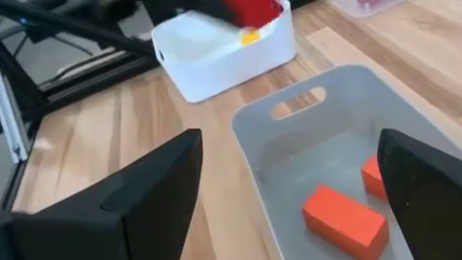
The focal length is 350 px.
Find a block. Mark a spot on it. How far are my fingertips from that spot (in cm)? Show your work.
Where the fingertips would meet: at (292, 144), depth ~ 10.9 cm
Block: at (341, 219), depth ~ 26.2 cm
Ahead = object depth - fingertip depth = 26.2 - 10.9 = 15.3 cm
Right of the fingertips ~ 5.2 cm
Down from the fingertips ~ 8.3 cm
Straight-line distance = sqrt(ahead**2 + right**2 + down**2) = sqrt(15.3**2 + 5.2**2 + 8.3**2) = 18.2 cm
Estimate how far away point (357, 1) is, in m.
0.541
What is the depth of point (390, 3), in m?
0.551
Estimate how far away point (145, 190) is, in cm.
6.7
